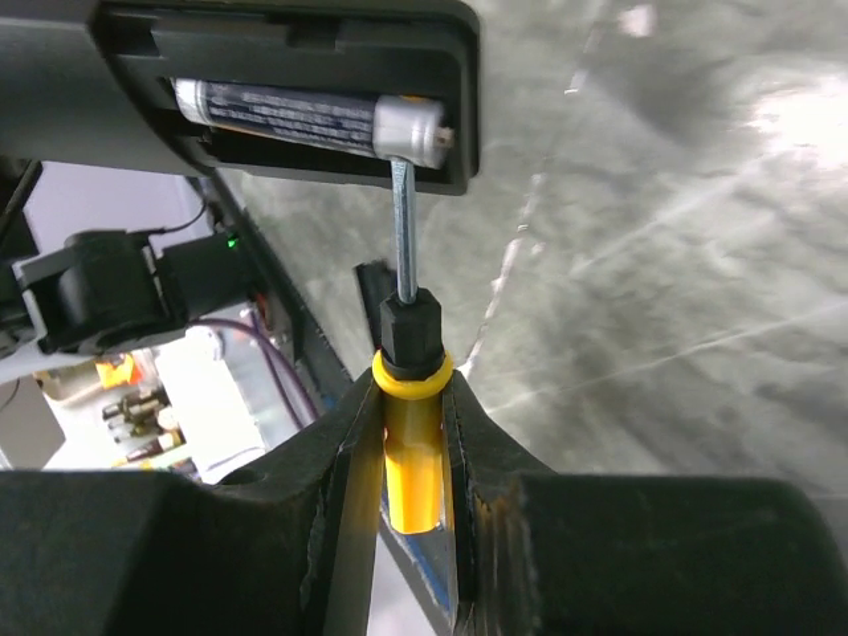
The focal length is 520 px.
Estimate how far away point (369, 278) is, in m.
0.249
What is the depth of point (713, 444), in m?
0.119
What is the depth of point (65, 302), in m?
0.348
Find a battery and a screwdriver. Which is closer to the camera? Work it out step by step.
Battery: pixel (387, 126), depth ≈ 8.0 cm
Screwdriver: pixel (414, 365), depth ≈ 11.9 cm
Compare the depths: 8.0 < 11.9
Answer: battery
